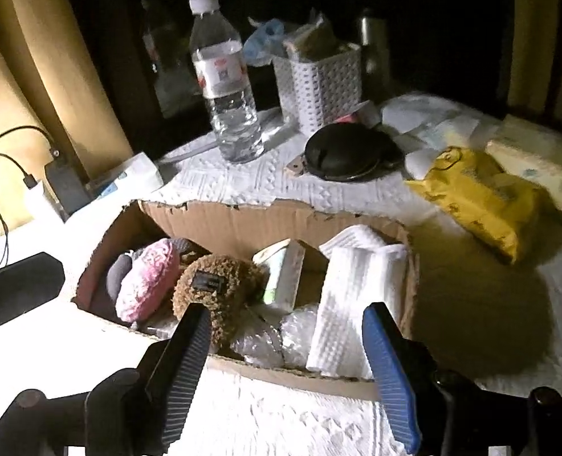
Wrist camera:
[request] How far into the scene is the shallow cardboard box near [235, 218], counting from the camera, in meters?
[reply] 0.30 meters.
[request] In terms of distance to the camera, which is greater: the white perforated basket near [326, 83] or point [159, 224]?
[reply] The white perforated basket near [326, 83].
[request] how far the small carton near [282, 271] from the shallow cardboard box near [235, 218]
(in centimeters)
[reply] 7 centimeters.
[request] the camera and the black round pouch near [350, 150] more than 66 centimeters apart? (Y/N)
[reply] N.
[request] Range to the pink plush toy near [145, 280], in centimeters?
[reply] 25 centimeters.
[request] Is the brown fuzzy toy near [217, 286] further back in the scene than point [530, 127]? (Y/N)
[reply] N.
